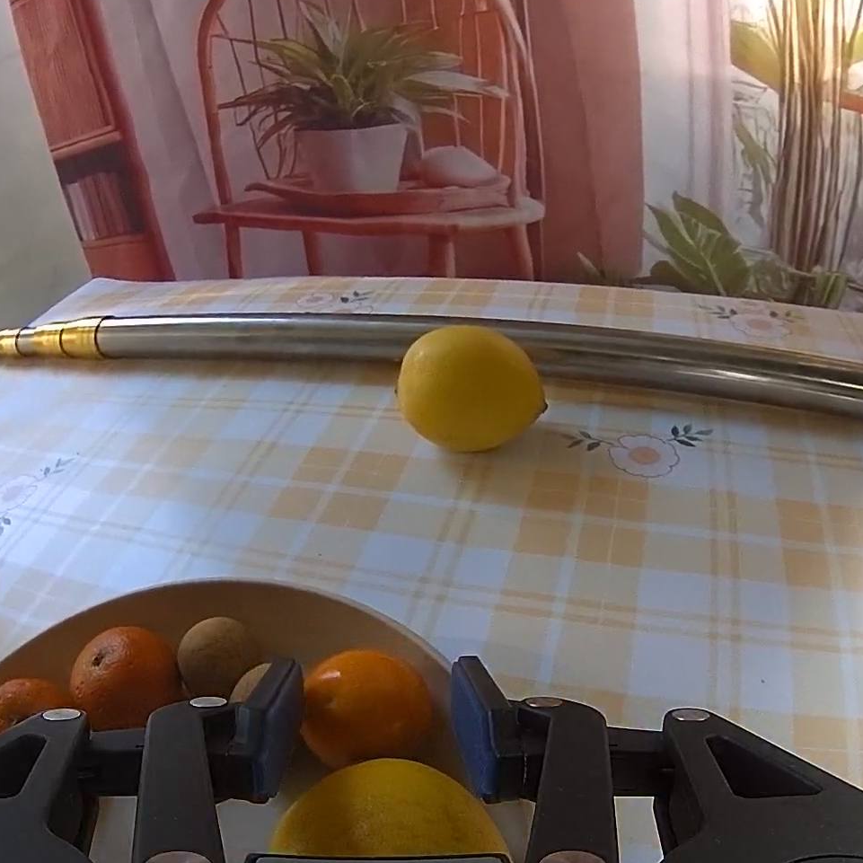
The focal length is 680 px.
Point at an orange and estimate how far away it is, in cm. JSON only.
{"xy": [367, 717], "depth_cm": 14.5}
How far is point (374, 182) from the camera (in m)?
0.733
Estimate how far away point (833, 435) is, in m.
0.269
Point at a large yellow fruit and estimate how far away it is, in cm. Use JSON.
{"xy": [390, 806], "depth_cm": 11.7}
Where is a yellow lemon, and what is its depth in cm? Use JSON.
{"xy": [470, 390], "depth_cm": 27.1}
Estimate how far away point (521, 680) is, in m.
0.211
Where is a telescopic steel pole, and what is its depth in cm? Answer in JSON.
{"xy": [318, 335], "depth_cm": 36.8}
